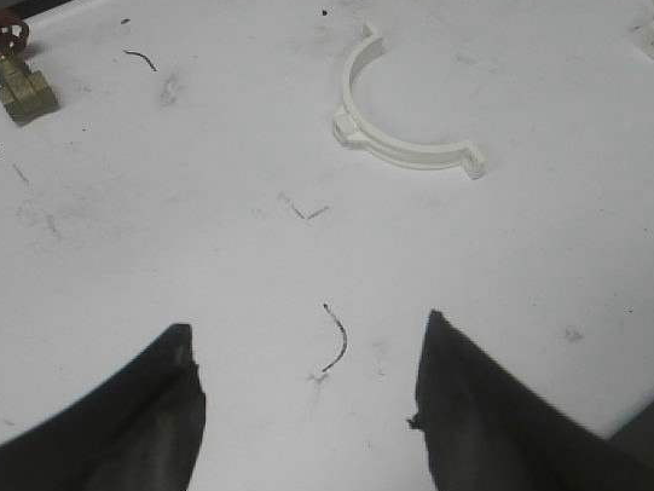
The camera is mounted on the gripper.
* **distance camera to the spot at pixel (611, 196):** 40.3 cm
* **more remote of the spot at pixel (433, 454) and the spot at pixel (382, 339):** The spot at pixel (382, 339)
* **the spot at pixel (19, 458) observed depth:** 7.0 cm
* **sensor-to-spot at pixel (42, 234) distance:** 38.1 cm
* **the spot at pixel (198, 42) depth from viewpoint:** 46.4 cm
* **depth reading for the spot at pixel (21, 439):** 7.5 cm
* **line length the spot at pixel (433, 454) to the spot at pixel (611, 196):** 34.5 cm
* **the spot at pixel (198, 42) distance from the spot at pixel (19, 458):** 44.0 cm
